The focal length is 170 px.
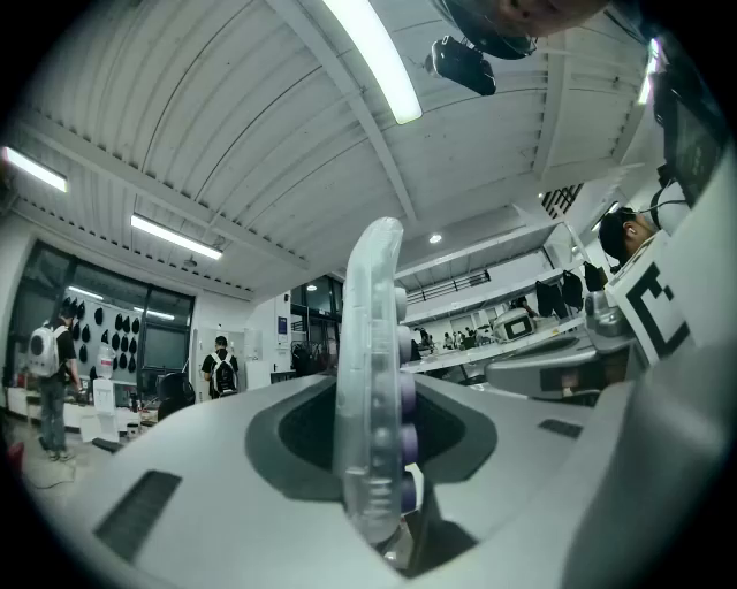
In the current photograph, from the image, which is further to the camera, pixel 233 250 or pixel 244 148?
pixel 233 250

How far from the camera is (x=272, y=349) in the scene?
12.080 feet

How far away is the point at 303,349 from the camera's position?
14.131 ft

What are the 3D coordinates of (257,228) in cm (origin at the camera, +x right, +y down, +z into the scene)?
(-148.5, -84.6, 199.6)

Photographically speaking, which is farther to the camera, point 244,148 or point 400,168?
point 400,168

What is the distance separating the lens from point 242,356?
8.961 ft

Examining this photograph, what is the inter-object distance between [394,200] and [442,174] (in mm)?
664

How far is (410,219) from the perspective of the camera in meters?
2.136

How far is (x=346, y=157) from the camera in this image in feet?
4.610

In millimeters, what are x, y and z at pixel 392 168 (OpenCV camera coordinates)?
(212, -1153, 1410)

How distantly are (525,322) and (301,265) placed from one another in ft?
10.008

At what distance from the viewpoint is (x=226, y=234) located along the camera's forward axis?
5.528ft

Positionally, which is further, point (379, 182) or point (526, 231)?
point (379, 182)

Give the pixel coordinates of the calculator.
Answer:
(372,379)

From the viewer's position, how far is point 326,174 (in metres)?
1.548

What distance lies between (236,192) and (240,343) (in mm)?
2662

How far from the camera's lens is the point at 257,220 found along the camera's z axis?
1874 mm

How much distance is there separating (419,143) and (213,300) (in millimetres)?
4215
